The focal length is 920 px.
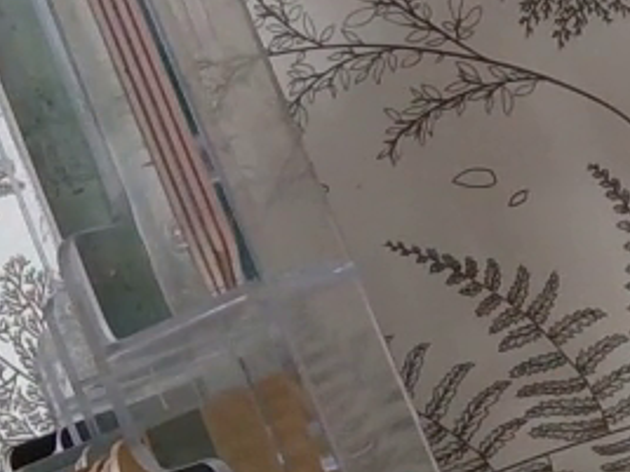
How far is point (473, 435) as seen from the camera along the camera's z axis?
179mm

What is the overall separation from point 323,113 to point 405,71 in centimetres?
2.0

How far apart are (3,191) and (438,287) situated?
112mm

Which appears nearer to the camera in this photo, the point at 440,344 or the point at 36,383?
the point at 440,344

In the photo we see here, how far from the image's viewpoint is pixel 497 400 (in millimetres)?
176

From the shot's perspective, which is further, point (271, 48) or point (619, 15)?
point (271, 48)

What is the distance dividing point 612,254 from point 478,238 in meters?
0.026

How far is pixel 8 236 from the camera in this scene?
0.230 m

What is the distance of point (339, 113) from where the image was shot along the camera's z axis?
7.37 inches

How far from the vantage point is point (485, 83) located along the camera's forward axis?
0.566 feet

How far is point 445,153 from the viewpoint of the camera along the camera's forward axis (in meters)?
0.177

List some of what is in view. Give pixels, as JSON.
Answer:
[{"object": "clear tray", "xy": [262, 292]}]

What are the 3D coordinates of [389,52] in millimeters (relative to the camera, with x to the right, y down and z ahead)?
(15, -36, 181)

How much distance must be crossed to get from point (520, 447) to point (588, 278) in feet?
0.118

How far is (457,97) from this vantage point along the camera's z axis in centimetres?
17.5

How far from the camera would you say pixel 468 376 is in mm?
178

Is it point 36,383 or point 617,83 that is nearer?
point 617,83

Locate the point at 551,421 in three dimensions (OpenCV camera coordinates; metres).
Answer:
(0.045, 0.036, 0.171)
